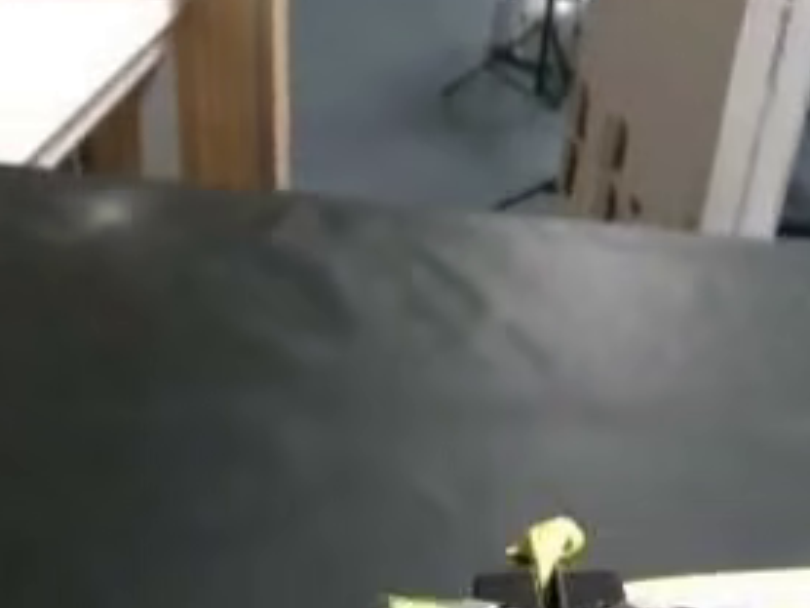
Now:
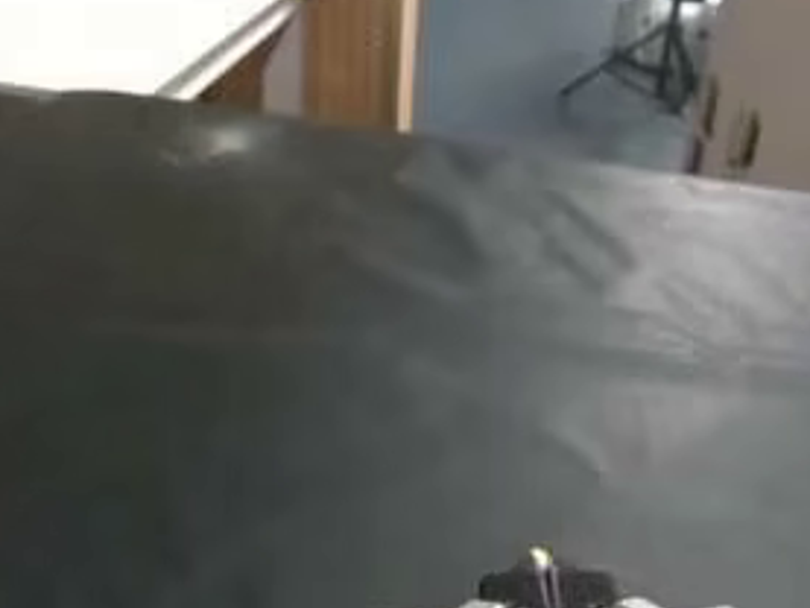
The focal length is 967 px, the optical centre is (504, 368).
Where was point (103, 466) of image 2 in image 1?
[20, 547]
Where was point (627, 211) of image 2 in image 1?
[485, 260]
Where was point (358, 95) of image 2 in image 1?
[235, 131]
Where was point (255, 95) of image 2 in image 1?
[132, 136]
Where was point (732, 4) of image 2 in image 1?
[597, 13]
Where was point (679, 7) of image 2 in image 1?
[554, 4]
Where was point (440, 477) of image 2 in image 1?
[320, 531]
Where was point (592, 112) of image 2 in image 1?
[474, 111]
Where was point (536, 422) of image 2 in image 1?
[403, 473]
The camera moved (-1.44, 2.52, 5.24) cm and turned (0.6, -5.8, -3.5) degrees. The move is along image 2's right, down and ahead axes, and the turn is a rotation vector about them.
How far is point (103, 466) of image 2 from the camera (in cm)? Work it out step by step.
In image 1: (20, 547)
Lens distortion: small
Without the rotation = (20, 547) rotated by (-0.6, 5.8, 3.5) degrees = (126, 524)
Shift in y = 524 - 466 = 58 px
Pixels from centre = 524 - 368 = 156 px
Depth = (focal length × move down - pixels from centre × move ahead) / shift = (967 × 2.52 - 156 × 5.24) / 58 = (2436.84 - 817.44) / 58 = 1619.4 / 58 = 27.9 cm
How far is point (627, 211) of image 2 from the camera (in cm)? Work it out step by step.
In image 1: (485, 260)
Lens distortion: small
Without the rotation = (485, 260) rotated by (-0.6, 5.8, 3.5) degrees = (589, 272)
Shift in y = 272 - 211 = 61 px
Pixels from centre = 272 - 368 = -96 px
Depth = (focal length × move down - pixels from centre × move ahead) / shift = (967 × 2.52 - (-96) × 5.24) / 61 = (2436.84 - (-503.04)) / 61 = 2939.88 / 61 = 48.2 cm
